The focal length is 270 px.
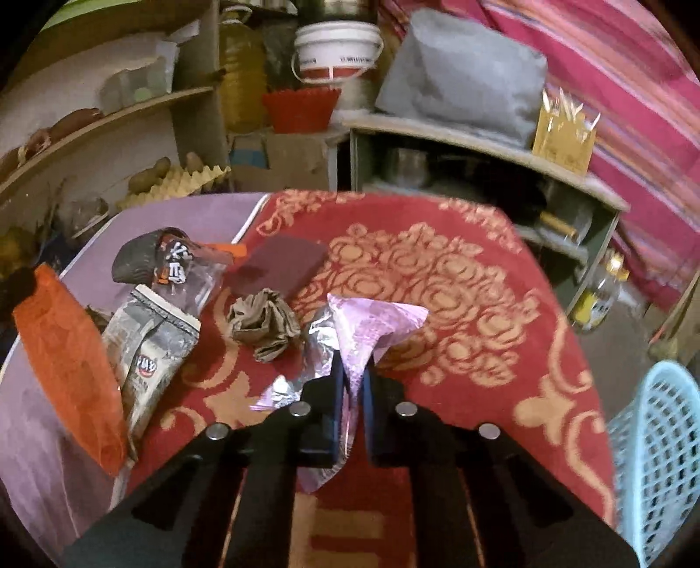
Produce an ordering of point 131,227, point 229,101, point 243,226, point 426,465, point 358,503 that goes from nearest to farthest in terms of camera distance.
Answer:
1. point 426,465
2. point 358,503
3. point 243,226
4. point 131,227
5. point 229,101

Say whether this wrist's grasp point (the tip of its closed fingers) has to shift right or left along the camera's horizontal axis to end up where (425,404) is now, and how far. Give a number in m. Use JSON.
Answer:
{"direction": "right", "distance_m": 0.045}

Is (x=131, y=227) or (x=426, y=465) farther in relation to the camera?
(x=131, y=227)

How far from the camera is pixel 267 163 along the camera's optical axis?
2.114ft

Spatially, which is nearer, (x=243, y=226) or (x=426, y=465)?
(x=426, y=465)

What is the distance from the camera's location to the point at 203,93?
522mm

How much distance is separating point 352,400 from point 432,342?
10.0cm

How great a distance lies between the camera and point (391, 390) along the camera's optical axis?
0.303ft

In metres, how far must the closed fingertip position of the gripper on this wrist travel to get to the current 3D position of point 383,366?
0.052

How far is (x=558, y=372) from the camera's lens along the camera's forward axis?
0.155 metres

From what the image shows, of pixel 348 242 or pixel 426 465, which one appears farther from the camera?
pixel 348 242

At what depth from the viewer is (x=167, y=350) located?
0.477ft

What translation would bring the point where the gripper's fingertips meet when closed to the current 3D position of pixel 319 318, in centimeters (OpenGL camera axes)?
(-1.8, 2.0, -0.9)

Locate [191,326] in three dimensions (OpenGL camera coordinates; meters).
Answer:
(-0.108, -0.027, -0.158)

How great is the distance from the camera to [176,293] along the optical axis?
16.5 centimetres

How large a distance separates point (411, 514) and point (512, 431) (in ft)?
0.268

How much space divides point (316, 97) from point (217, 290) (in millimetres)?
612

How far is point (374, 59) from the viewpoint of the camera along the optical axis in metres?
0.648

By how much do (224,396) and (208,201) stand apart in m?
0.313

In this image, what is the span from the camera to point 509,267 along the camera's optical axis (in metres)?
0.249

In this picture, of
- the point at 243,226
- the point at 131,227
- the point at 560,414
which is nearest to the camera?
the point at 560,414

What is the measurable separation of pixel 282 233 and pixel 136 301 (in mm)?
170

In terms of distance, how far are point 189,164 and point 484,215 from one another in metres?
0.774

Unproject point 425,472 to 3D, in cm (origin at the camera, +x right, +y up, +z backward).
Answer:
(1.8, -4.5, -5.2)

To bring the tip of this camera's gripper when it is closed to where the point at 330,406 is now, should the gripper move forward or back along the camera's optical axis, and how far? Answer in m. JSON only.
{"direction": "back", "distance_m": 0.046}

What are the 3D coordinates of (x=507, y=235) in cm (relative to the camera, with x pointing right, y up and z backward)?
(19.9, 6.6, -29.8)

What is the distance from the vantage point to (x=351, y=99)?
0.726 metres
